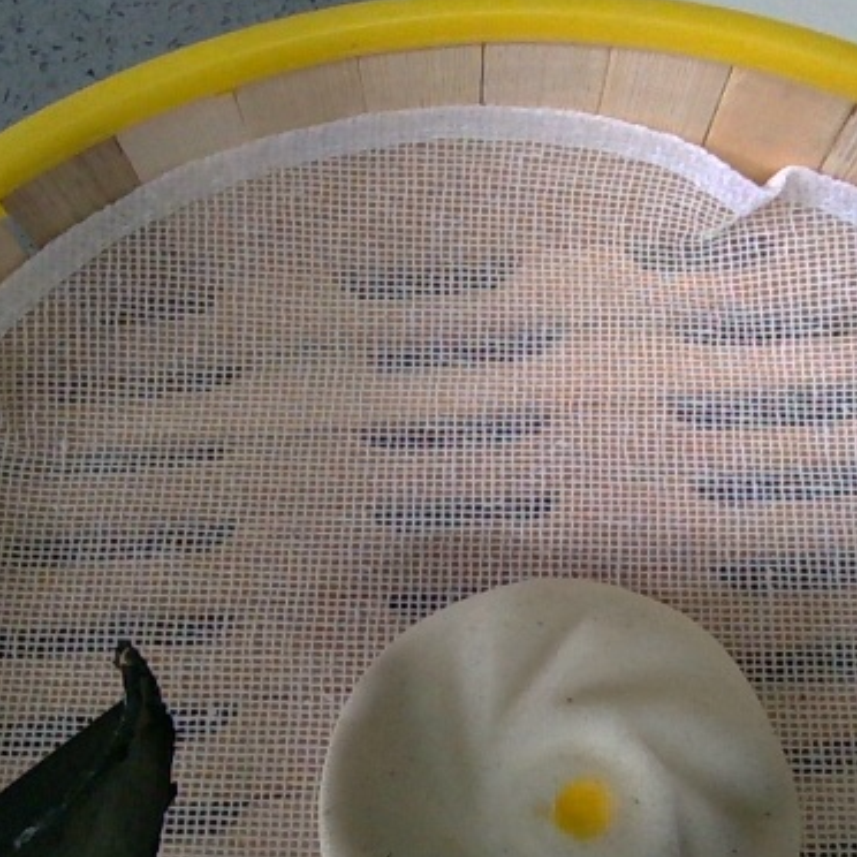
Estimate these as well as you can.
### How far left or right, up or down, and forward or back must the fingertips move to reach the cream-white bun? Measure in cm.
0.1cm right, 0.1cm down, 1.4cm back

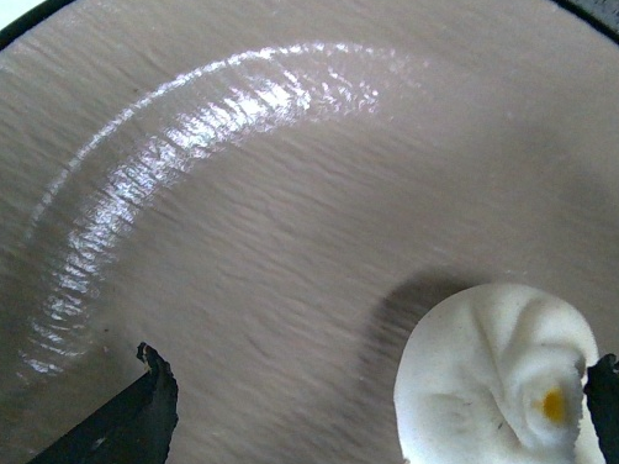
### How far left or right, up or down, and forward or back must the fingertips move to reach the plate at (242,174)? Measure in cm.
3.3cm left, 2.8cm up, 4.9cm forward

